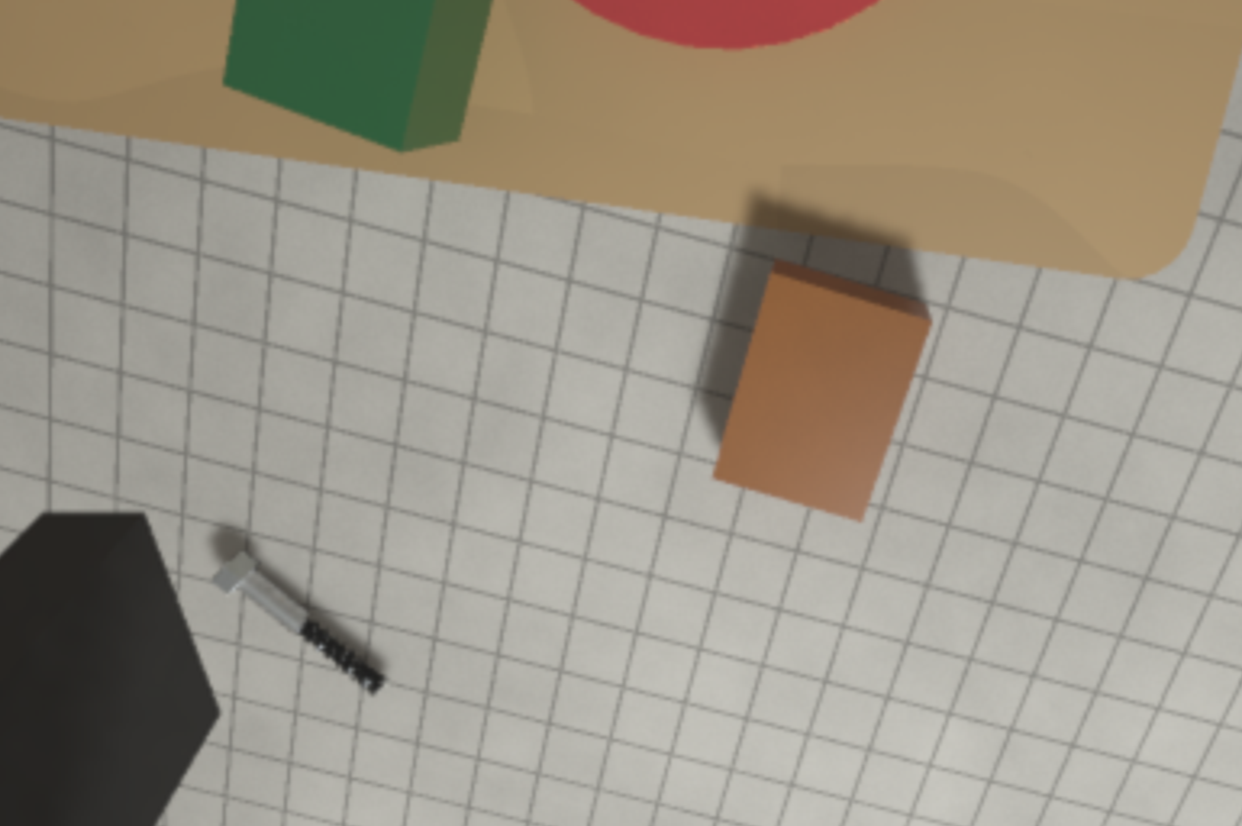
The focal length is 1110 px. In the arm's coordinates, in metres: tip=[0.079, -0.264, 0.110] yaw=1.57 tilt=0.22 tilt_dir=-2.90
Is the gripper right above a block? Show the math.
Block: at (821, 392)
Spot straight below the gripper: (807, 326)
Gap right in the image ≈ 0.003 m
Gap up in the image ≈ -0.013 m
Image right, in the arm's axes = (cos(yaw), sin(yaw)) = (cos(1.57), sin(1.57)) = (0.001, 1.000)
Image up, in the arm's axes = (-sin(yaw), cos(yaw)) = (-1.000, 0.001)
Move = gap right · image right + gap up · image up = 0.003 · (0.001, 1.000) + (-0.013) · (-1.000, 0.001) = (0.013, 0.003) m
Target = tip + move = (0.079, -0.264) + (0.013, 0.003) = (0.092, -0.261) m
Distance to move = √(0.013² + 0.003²) = 0.013 m
Lined up (within 0.02 m)? 0.013 < 0.02, so yes
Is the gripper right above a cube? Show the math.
Cube: at (356, 24)
Spot straight below the gripper: (807, 326)
Gap right in the image ≈ -0.075 m
Gap up in the image ≈ 0.053 m
Image right, in the arm's axes = (cos(yaw), sin(yaw)) = (cos(1.57), sin(1.57)) = (0.001, 1.000)
Image up, in the arm's axes = (-sin(yaw), cos(yaw)) = (-1.000, 0.001)
Move = gap right · image right + gap up · image up = -0.075 · (0.001, 1.000) + 0.053 · (-1.000, 0.001) = (-0.053, -0.075) m
Target = tip + move = (0.079, -0.264) + (-0.053, -0.075) = (0.026, -0.339) m
Distance to move = √((-0.053)² + (-0.075)²) = 0.092 m
Lined up (within 0.02 m)? 0.092 ≥ 0.02, so no
